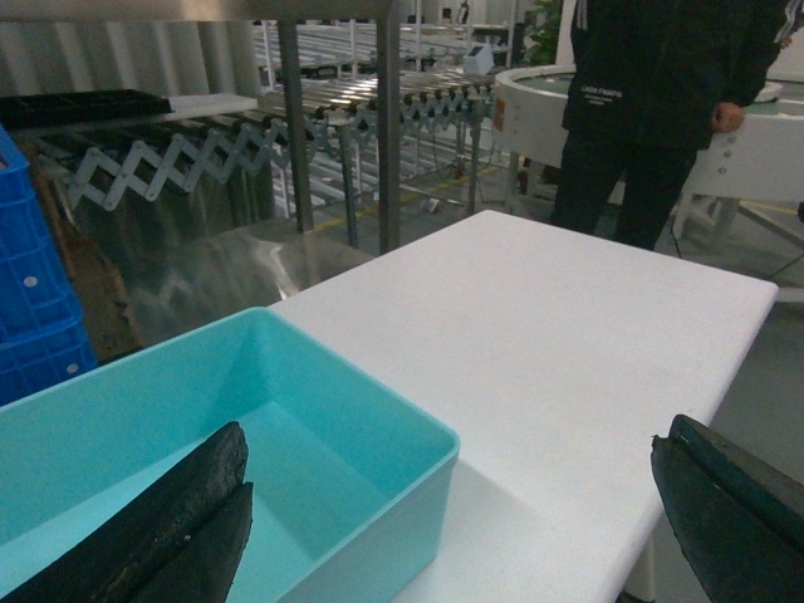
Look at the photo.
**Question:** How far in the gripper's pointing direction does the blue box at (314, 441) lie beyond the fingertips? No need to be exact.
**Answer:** Roughly 25cm.

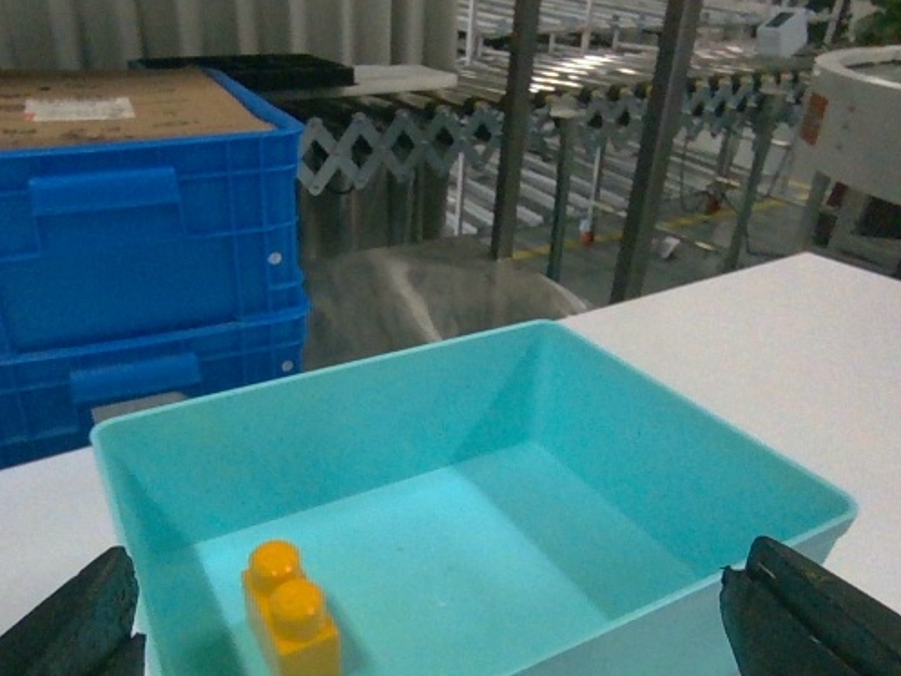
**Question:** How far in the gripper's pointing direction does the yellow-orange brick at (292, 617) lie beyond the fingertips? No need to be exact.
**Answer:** Roughly 17cm.

